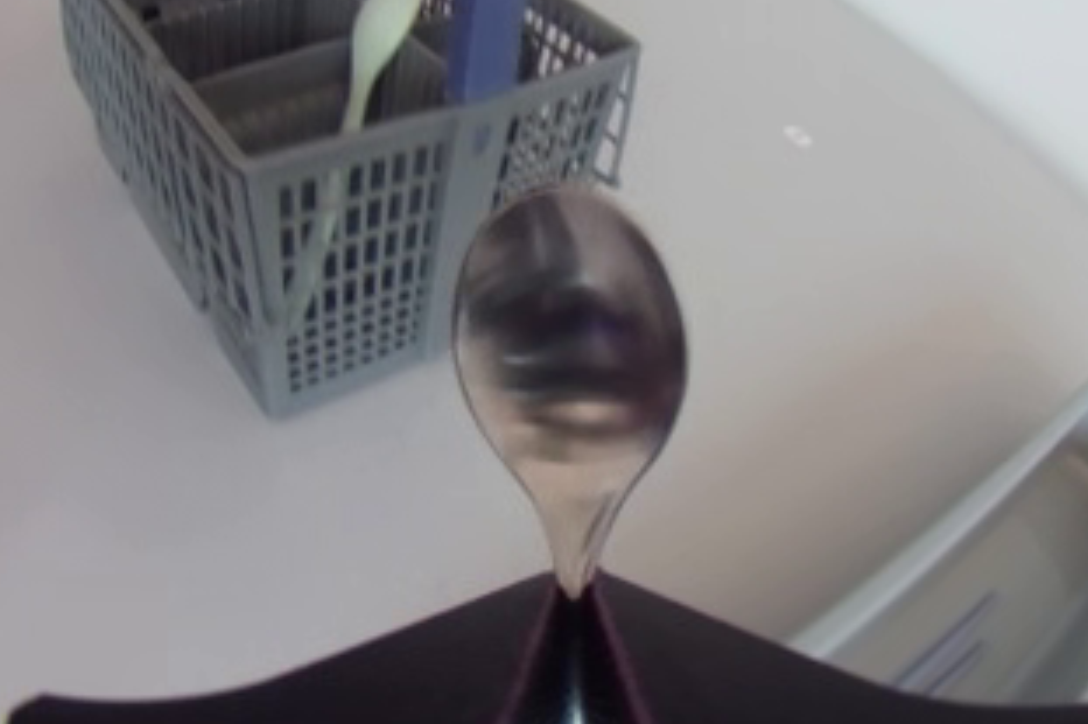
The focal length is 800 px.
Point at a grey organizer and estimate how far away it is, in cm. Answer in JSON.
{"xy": [1009, 610], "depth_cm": 29.2}
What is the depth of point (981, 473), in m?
0.34
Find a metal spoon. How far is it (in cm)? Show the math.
Pixel: (564, 320)
Endpoints: (485, 429), (682, 331)
Size in the image = sqrt((682 - 485)^2 + (429 - 331)^2) = 220 px
True size: about 2.5 cm
Depth = focal length * true size / size in the image = 800 * 2.5 / 220 = 9.1 cm
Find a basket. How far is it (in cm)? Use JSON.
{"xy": [208, 36], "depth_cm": 26.7}
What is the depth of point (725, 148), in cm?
45.3
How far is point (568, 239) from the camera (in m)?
0.09
